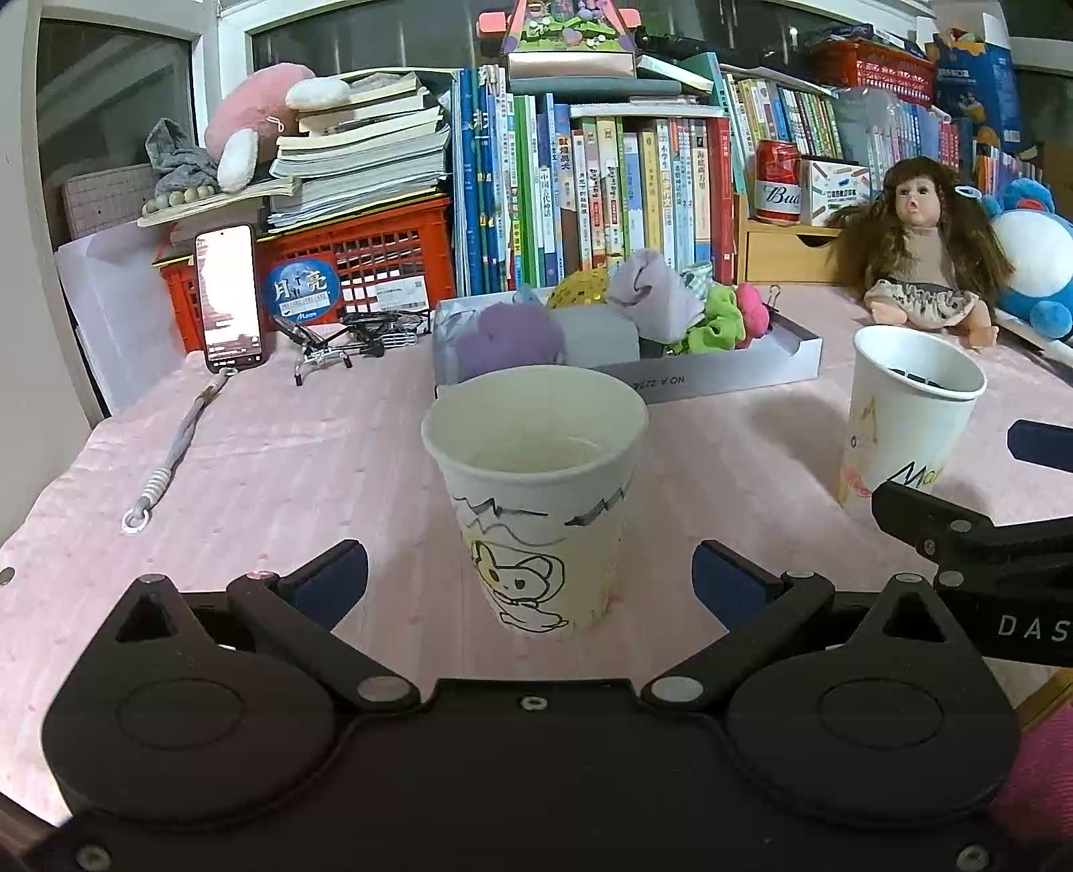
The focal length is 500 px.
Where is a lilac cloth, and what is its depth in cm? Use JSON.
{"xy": [654, 296], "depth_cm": 34.2}
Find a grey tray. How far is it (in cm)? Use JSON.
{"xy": [731, 383], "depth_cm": 34.7}
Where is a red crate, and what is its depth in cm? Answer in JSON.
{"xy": [363, 262], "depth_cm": 53.8}
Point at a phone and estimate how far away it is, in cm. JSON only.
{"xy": [229, 299], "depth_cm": 47.4}
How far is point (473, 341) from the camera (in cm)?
36.0
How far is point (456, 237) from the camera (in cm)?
55.8
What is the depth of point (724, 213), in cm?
58.1
